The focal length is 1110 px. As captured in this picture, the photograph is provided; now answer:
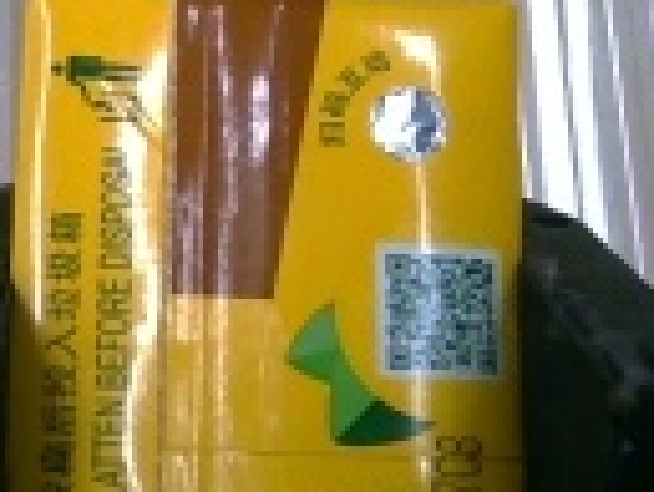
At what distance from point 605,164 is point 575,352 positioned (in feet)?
0.661

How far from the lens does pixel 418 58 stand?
0.076m

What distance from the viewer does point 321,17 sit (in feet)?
0.248

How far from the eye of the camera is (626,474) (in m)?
0.068

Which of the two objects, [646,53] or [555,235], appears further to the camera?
[646,53]

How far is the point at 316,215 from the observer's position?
74 mm

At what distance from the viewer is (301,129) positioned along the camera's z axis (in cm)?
7.4

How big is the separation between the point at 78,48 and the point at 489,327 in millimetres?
33

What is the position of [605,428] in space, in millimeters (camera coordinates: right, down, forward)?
(16, 10, 67)

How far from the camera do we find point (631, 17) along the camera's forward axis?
273mm

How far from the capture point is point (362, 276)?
74 mm

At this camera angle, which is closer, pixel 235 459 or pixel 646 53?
pixel 235 459

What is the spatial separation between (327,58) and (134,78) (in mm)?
13

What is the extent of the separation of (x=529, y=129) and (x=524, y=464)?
0.194 m

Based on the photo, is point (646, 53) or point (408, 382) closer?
point (408, 382)

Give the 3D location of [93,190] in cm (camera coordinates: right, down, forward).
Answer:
(-1.6, -0.4, 7.2)

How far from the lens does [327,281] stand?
0.073 metres

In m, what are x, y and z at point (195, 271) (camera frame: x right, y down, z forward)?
(-0.009, 0.002, 0.072)

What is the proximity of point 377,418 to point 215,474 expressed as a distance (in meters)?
0.011

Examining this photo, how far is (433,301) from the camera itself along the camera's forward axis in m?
0.075
